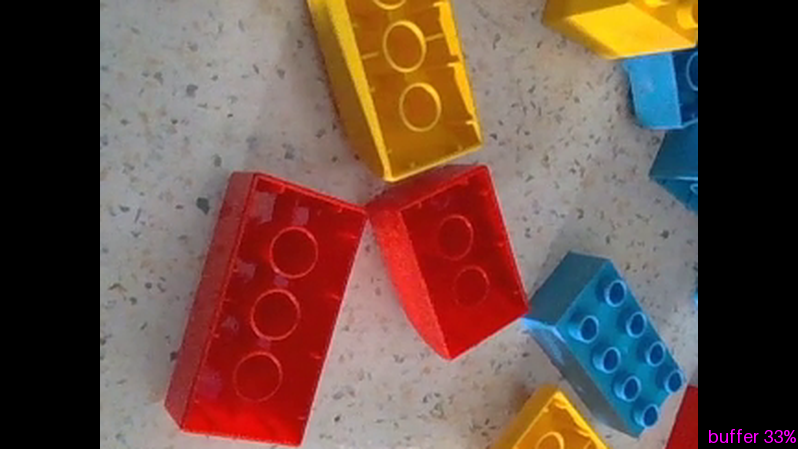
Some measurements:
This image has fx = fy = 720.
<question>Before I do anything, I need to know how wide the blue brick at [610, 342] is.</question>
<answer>around 0.036 metres</answer>
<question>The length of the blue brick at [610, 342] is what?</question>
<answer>around 0.066 metres</answer>
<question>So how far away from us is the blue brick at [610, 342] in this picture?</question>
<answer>around 0.246 metres</answer>
